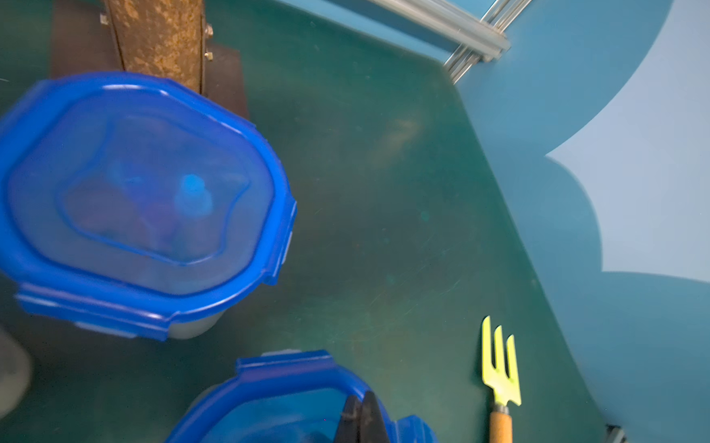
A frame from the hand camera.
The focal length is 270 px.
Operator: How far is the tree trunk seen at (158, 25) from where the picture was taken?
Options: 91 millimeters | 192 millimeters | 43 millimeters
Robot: 192 millimeters
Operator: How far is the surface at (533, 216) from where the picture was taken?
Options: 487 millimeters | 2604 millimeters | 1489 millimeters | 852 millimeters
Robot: 487 millimeters
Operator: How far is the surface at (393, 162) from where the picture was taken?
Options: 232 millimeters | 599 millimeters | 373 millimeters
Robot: 373 millimeters
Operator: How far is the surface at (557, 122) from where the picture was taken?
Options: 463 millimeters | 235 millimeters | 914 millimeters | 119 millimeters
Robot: 463 millimeters
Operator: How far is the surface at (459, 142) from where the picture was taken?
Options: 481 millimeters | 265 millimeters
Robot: 481 millimeters
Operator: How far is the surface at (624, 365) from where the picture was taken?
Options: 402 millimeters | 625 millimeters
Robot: 402 millimeters
